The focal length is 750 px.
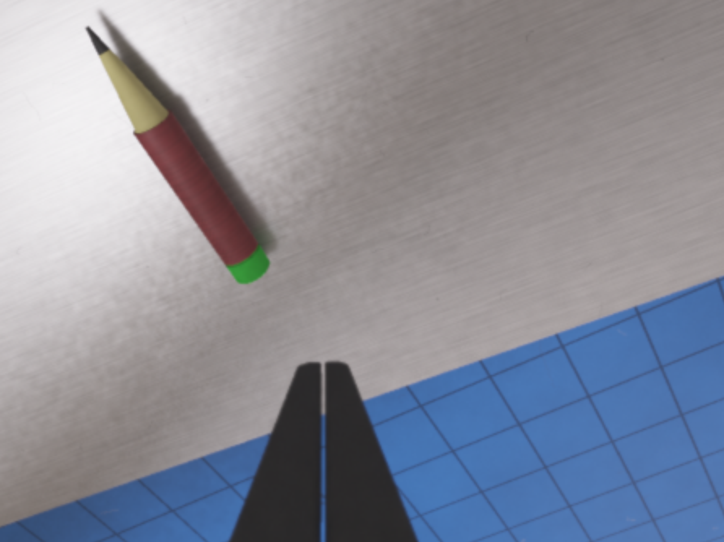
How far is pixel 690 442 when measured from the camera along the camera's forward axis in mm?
335

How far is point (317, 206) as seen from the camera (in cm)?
25.9

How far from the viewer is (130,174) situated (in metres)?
0.250

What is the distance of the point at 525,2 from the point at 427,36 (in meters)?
0.030

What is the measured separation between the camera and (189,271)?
27.2 cm

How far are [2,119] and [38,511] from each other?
0.625 feet

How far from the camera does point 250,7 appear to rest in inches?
8.70

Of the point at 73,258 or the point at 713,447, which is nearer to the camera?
the point at 73,258

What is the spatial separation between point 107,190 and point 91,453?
12.9 cm

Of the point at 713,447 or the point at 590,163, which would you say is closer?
the point at 590,163

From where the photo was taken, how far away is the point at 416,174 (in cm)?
25.3

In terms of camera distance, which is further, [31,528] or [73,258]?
[31,528]

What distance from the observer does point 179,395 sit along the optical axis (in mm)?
306

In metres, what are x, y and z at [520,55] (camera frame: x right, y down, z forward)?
(0.049, -0.067, 0.232)

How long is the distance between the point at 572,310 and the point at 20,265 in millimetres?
204

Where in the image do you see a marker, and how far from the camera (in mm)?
[184, 171], 235 mm

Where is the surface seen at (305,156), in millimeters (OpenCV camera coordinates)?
(-18, -38, 248)

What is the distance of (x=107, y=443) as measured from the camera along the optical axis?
320mm
